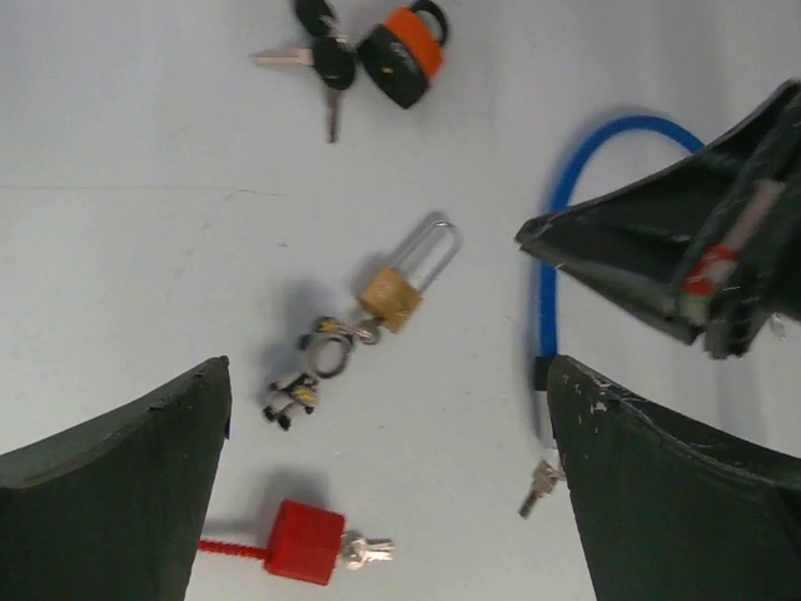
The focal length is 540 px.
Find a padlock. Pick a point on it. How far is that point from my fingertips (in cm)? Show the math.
Where the fingertips would meet: at (388, 370), depth ≈ 14.9 cm
Padlock: at (392, 294), depth ≈ 29.9 cm
Ahead = object depth − fingertip depth = 29.9 − 14.9 = 15.0 cm
Right of the fingertips ≈ 0.0 cm
Down from the fingertips ≈ -2.3 cm
Distance = √(ahead² + right² + down²) = √(15.0² + 0.0² + (-2.3)²) = 15.2 cm
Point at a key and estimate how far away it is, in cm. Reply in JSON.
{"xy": [547, 475], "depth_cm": 36.8}
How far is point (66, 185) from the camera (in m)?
0.23
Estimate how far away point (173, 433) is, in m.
0.11
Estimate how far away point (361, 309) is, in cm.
30.2
